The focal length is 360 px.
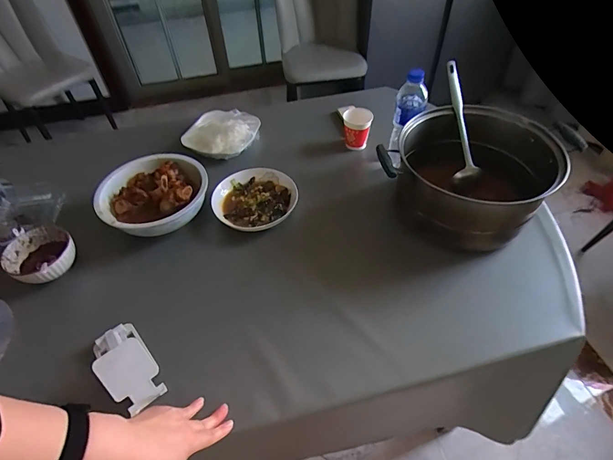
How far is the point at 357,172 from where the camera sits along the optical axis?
0.86m

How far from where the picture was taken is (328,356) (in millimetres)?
678

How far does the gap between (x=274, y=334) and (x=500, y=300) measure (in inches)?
16.61

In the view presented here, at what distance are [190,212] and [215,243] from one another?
0.08 meters

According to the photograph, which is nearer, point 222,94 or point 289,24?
point 289,24

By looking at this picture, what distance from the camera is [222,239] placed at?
74.5 centimetres

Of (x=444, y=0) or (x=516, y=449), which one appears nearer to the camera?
(x=516, y=449)

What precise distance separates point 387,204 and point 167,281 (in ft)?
1.57

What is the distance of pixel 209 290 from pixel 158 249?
132 mm

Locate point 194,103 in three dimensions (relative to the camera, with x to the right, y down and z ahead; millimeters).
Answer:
(-794, -901, 2589)

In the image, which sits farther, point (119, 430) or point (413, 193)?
point (413, 193)

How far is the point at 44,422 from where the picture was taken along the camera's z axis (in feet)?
1.09

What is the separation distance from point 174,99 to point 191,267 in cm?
214.3

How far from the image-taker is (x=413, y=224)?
0.74m

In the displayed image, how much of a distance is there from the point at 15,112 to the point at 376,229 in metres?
2.34

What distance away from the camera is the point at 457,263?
697 millimetres

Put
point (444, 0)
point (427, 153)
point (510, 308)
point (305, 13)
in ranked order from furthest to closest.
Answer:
point (305, 13) > point (444, 0) > point (427, 153) > point (510, 308)

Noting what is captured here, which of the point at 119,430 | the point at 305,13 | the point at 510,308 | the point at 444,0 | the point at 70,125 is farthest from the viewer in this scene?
the point at 70,125

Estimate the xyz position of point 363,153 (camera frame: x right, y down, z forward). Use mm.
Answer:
(145, -195, 923)

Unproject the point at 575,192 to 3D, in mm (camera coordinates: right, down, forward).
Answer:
(1365, -188, 1843)

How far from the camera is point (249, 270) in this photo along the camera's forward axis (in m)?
0.74

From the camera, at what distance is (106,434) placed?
0.37m

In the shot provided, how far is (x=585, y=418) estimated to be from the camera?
1.13 meters
